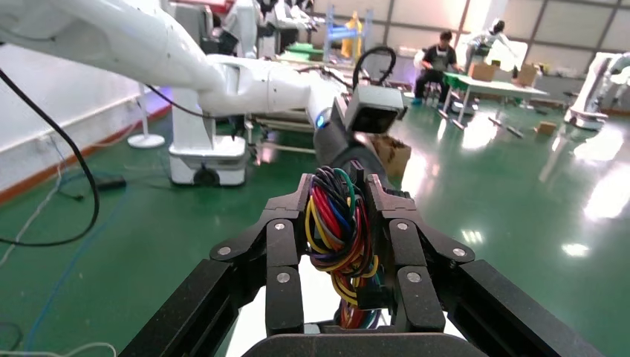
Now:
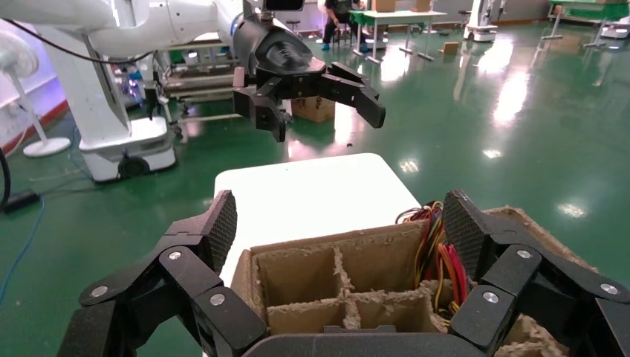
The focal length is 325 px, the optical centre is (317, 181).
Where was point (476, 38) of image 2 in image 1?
[579, 123]
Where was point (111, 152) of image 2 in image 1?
[193, 160]
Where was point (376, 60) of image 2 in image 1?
[460, 125]
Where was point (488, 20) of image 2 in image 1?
[597, 107]
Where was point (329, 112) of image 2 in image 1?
[399, 169]
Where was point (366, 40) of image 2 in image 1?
[455, 103]
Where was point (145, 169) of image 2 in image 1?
[215, 182]
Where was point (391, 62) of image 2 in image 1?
[476, 131]
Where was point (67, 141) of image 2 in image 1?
[162, 140]
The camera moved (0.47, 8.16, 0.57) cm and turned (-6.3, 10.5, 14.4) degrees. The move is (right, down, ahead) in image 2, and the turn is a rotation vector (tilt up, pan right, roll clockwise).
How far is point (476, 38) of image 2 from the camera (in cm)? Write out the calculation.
Match in image 1: (579, 123)
Lens distortion: small
Corrected for the turn = (579, 123) rotated by (6.3, -10.5, -14.4) degrees = (476, 42)
Parallax in y = 42 − 38 = 4 px, too small to triangulate
Estimated depth ≈ 623.6 cm
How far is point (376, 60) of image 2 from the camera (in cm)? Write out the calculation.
Match in image 1: (460, 125)
Lens distortion: small
Corrected for the turn = (460, 125) rotated by (6.3, -10.5, -14.4) degrees = (375, 66)
Parallax in y = 66 − 60 = 6 px, too small to triangulate
Estimated depth ≈ 507.5 cm
